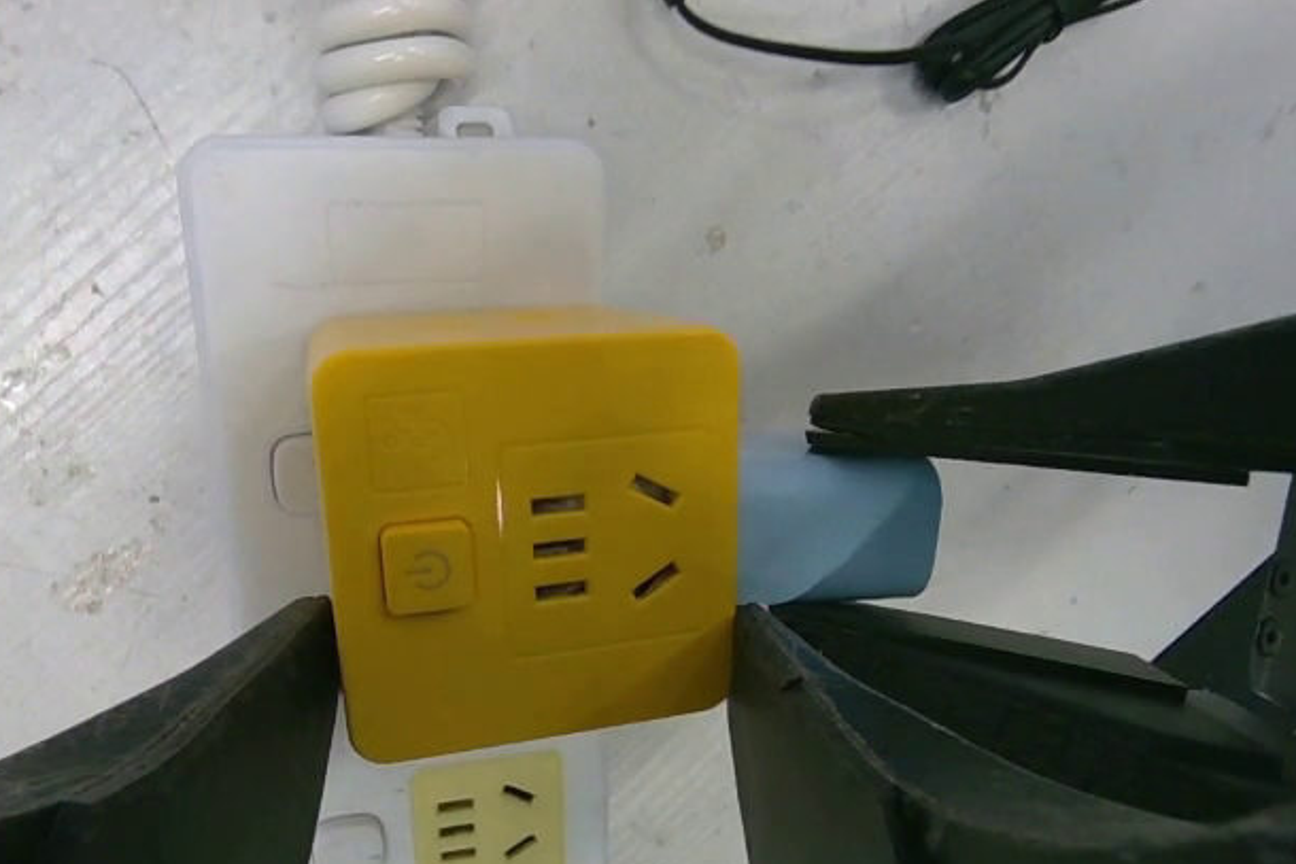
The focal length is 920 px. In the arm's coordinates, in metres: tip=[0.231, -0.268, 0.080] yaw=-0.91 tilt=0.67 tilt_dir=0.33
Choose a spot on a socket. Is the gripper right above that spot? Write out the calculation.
Socket: at (389, 228)
Going straight down, the gripper lands at: (530, 618)
Gap right in the image ≈ -0.018 m
Gap up in the image ≈ 0.062 m
Image right, in the arm's axes = (cos(yaw), sin(yaw)) = (cos(-0.91), sin(-0.91)) = (0.614, -0.790)
Image up, in the arm's axes = (-sin(yaw), cos(yaw)) = (0.790, 0.614)
Move = gap right * image right + gap up * image up = -0.018 * (0.614, -0.790) + 0.062 * (0.790, 0.614) = (0.038, 0.052) m
New position = tip + move = (0.231, -0.268) + (0.038, 0.052) = (0.269, -0.216) m
Distance to move = sqrt(0.038^2 + 0.052^2) = 0.064 m
Lined up (within 0.02 m)? 0.064 >= 0.02, so no
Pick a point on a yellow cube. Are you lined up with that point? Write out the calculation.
Yellow cube: at (517, 525)
Going straight down, the gripper lands at: (530, 618)
Gap right in the image ≈ -0.005 m
Gap up in the image ≈ 0.021 m
Image right, in the arm's axes = (cos(yaw), sin(yaw)) = (cos(-0.91), sin(-0.91)) = (0.614, -0.790)
Image up, in the arm's axes = (-sin(yaw), cos(yaw)) = (0.790, 0.614)
Move = gap right * image right + gap up * image up = -0.005 * (0.614, -0.790) + 0.021 * (0.790, 0.614) = (0.014, 0.017) m
New position = tip + move = (0.231, -0.268) + (0.014, 0.017) = (0.245, -0.251) m
Distance to move = sqrt(0.014^2 + 0.017^2) = 0.022 m
Lined up (within 0.02 m)? 0.022 >= 0.02, so no
